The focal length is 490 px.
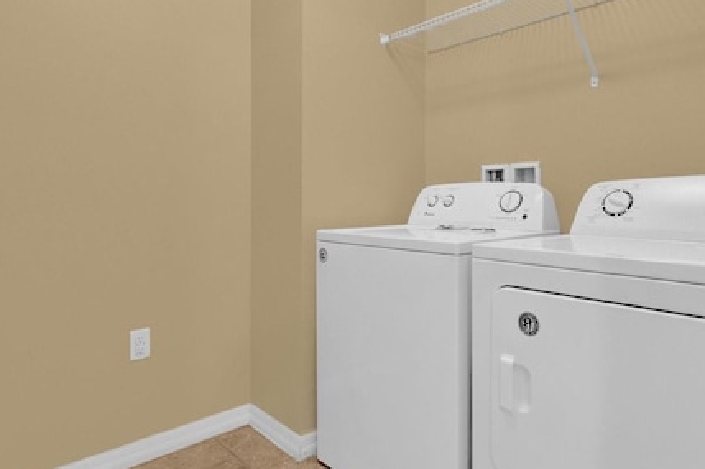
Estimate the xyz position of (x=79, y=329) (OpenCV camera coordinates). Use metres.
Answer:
(-0.87, 0.30, 1.66)

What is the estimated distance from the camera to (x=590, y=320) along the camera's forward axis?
92 cm

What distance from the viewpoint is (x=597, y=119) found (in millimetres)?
1593

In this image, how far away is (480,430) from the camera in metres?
1.19

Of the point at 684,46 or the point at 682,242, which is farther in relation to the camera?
the point at 684,46

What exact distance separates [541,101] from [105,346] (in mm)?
1753

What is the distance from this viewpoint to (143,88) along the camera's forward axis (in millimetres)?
1713

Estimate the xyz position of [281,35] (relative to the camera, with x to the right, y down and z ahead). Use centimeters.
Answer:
(-26, -75, 179)

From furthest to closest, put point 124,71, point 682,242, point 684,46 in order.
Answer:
point 124,71, point 684,46, point 682,242

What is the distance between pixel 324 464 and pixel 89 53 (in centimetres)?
157

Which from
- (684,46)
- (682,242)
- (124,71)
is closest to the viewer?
(682,242)

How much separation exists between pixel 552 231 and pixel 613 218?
0.85 feet

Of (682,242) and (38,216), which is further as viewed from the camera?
(38,216)

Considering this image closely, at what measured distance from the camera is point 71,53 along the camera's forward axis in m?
1.56

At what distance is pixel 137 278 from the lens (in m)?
1.76

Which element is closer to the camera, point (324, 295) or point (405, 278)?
point (405, 278)

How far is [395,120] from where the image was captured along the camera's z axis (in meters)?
2.04

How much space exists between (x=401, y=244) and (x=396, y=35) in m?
1.01

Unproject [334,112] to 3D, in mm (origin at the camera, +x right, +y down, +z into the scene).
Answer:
(-64, -461, 1807)

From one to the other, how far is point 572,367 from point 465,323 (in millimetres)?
306

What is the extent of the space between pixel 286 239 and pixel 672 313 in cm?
128

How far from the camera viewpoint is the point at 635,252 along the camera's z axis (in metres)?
0.97

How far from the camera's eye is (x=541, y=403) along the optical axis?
1.02 m
